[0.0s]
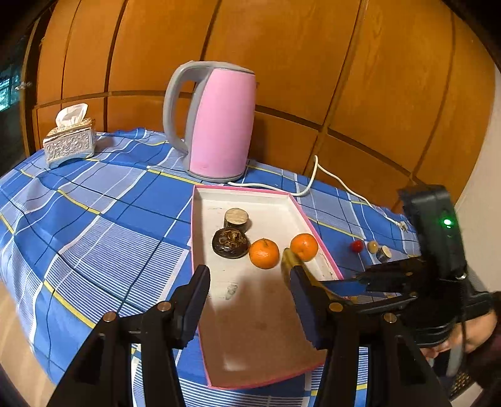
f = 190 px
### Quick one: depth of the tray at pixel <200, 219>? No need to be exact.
I'd estimate 298 mm.

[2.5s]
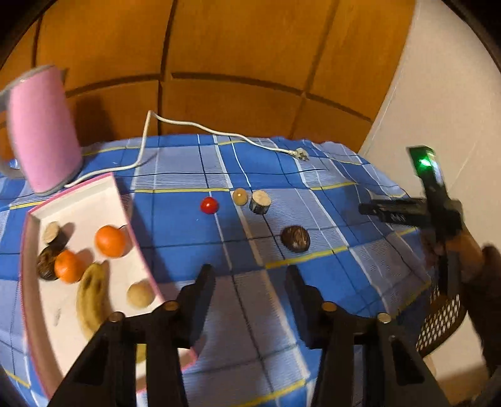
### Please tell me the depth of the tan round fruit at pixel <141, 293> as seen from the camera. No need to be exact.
About 159 mm from the camera.

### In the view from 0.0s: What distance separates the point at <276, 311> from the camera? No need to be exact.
207 mm, roughly.

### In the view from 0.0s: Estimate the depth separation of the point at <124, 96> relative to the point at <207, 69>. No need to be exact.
About 207 mm.

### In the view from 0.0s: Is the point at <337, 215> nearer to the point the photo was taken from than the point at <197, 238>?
no

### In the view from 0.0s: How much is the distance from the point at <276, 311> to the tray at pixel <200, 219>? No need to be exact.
Somewhere around 178 mm.

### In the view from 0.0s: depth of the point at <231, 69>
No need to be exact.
It's roughly 269 mm from the lens.

